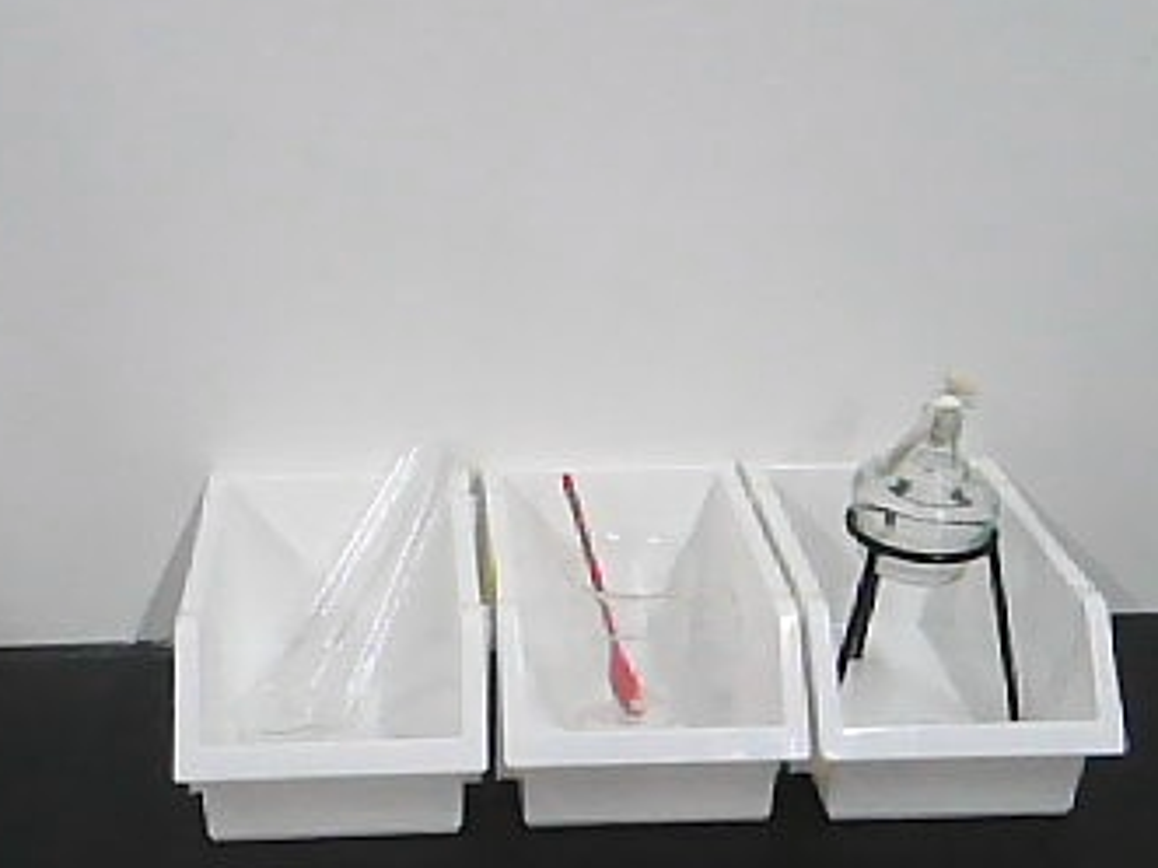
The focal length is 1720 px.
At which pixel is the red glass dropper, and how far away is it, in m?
(624, 677), 0.985 m
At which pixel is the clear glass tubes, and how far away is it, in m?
(320, 670), 0.997 m
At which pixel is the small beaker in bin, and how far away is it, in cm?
(641, 631), 101.3 cm
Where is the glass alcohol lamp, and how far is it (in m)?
(928, 474), 0.904 m
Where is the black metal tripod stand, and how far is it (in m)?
(869, 558), 1.036 m
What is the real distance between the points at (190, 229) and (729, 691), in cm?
40.4
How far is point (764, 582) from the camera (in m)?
0.919
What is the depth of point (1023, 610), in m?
0.954
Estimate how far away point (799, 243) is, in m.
0.990
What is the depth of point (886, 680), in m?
1.017
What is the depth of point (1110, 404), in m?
1.049
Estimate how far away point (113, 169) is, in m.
0.948
